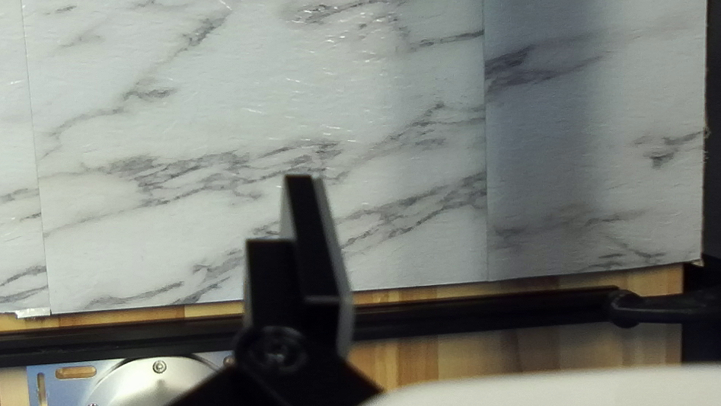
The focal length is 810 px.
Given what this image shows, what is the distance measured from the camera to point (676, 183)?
619 millimetres

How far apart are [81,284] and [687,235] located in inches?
16.98

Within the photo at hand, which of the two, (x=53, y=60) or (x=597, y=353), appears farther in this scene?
(x=597, y=353)

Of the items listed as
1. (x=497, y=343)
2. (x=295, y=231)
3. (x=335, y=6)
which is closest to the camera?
(x=295, y=231)

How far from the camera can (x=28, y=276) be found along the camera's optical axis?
52.3 cm

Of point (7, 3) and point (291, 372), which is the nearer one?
point (291, 372)

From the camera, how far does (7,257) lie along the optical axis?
51.7cm

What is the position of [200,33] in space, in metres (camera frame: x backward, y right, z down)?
(-0.520, -0.105, -0.112)

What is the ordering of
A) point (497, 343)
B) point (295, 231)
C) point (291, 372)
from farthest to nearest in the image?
point (497, 343) → point (295, 231) → point (291, 372)

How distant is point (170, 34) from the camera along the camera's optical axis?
0.515 metres

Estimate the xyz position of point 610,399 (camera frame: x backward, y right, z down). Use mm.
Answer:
(-80, 22, 18)

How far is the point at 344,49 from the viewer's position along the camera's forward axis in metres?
0.545

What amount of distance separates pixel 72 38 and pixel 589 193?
0.374 meters

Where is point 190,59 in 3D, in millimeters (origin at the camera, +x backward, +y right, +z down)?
(-522, -112, -95)

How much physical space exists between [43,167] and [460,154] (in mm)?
287

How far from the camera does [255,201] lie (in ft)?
1.804

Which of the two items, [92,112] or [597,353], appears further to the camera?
[597,353]

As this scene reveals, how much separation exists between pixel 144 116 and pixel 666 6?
1.188 ft

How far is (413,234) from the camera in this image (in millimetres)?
581

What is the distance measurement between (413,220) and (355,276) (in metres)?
0.056

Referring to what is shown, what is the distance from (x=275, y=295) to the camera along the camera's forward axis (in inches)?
4.54

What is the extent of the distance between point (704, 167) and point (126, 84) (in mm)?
410

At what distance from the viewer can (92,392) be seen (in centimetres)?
53.5
